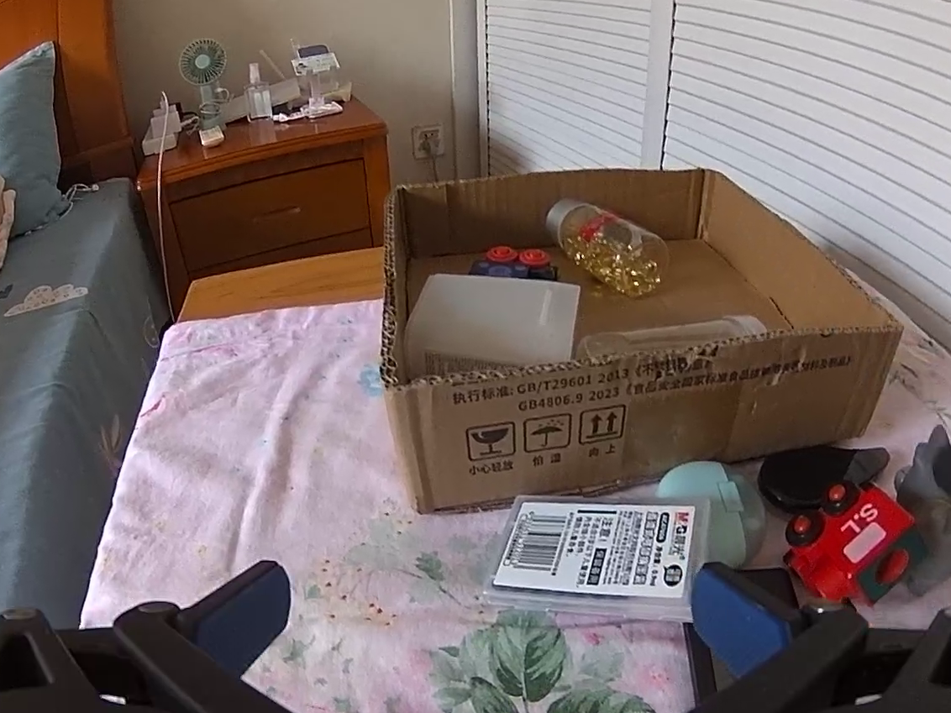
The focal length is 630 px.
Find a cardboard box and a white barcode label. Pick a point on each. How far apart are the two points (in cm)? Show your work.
Cardboard box: at (481, 437), depth ≈ 25.6 cm
White barcode label: at (561, 547), depth ≈ 25.0 cm
Difference across the image ≈ 5.5 cm
Depth difference = 25.6 - 25.0 = 0.6 cm
Straight-line distance = √(difference across the image² + depth difference²) = √(5.5² + 0.6²) = 5.5 cm
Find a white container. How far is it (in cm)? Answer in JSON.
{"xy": [467, 323], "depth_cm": 30.2}
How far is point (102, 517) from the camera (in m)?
0.54
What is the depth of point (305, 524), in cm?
28.4
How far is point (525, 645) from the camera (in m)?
0.23
